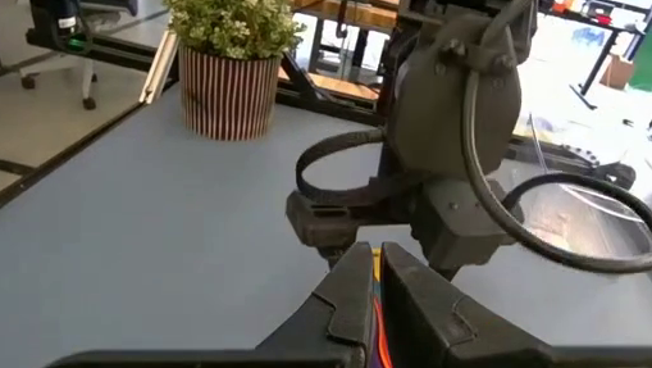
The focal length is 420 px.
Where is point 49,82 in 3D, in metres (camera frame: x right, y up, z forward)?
(-1.948, 0.711, 3.065)

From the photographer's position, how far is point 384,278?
94mm

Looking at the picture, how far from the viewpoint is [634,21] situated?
366.5 centimetres

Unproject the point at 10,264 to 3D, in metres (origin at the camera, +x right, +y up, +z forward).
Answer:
(-0.266, -0.069, 0.363)

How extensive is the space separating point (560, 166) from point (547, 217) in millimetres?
229

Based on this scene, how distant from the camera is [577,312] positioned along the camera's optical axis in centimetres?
41.7

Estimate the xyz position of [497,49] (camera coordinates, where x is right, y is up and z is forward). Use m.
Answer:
(0.071, 0.056, 0.172)

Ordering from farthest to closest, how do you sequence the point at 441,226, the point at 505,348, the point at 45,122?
the point at 45,122, the point at 441,226, the point at 505,348

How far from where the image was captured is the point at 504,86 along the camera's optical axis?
181mm

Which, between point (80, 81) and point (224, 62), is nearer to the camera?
point (224, 62)

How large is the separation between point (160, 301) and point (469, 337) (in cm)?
34.4

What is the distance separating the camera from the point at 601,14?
3755mm

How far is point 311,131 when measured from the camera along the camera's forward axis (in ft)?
2.195

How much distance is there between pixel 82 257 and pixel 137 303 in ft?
0.259

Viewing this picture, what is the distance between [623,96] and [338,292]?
483.7 centimetres

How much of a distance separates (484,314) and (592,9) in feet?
15.531

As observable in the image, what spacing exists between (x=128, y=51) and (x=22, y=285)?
0.563 metres

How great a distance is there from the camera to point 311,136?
2.155 ft

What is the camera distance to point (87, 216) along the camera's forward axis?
1.412 ft

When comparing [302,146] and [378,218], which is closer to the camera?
[378,218]

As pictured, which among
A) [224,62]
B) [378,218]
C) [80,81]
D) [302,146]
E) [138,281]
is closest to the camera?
[378,218]

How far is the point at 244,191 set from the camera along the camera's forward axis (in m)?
0.508

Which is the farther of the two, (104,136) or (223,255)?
(104,136)
